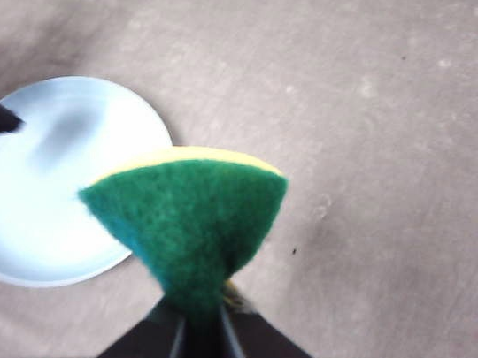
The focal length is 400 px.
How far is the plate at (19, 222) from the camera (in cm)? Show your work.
Actual span ~ 19.9 cm
Edge pixels: (11, 283), (89, 78)
Apparent span = sqrt((89 - 11)**2 + (283 - 78)**2) = 219 px
Depth = focal length * actual span / apparent span = 400 * 19.9 / 219 = 36.3 cm
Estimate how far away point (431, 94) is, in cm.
39.5
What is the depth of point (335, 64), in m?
0.41
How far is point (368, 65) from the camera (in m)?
0.41
